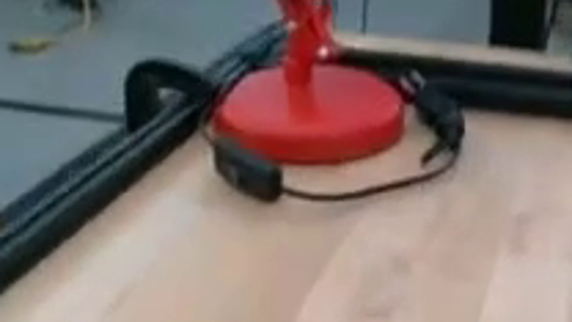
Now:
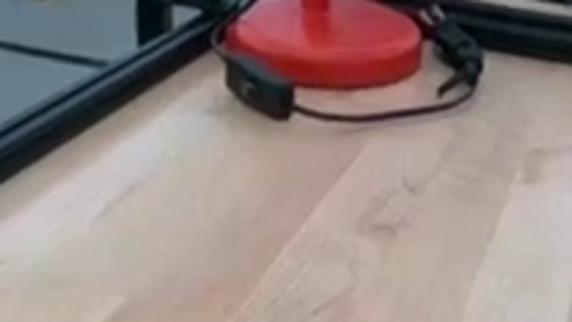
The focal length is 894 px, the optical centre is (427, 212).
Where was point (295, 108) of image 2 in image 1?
[284, 190]
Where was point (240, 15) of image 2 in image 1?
[226, 95]
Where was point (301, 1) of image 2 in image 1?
[283, 77]
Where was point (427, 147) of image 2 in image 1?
[414, 221]
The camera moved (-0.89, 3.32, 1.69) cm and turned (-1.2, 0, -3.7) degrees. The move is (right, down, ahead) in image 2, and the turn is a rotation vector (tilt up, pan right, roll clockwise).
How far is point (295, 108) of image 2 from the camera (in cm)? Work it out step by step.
Match in image 1: (284, 190)
Lens distortion: small
Without the rotation = (284, 190) rotated by (1.2, 0, 3.7) degrees = (286, 162)
Parallax in y = 162 - 108 = 54 px
Pixels from centre = 162 - 212 = -50 px
Depth = (focal length · move down - pixels from centre · move ahead) / parallax = (894 · 3.32 - (-50) · 1.69) / 54 = (2968.08 - (-84.5)) / 54 = 3052.58 / 54 = 56.5 cm
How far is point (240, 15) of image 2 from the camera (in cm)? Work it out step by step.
Match in image 1: (226, 95)
Lens distortion: small
Without the rotation = (226, 95) rotated by (1.2, 0, 3.7) degrees = (234, 63)
Parallax in y = 63 - 15 = 48 px
Pixels from centre = 63 - 212 = -149 px
Depth = (focal length · move down - pixels from centre · move ahead) / parallax = (894 · 3.32 - (-149) · 1.69) / 48 = (2968.08 - (-251.81)) / 48 = 3219.89 / 48 = 67.1 cm
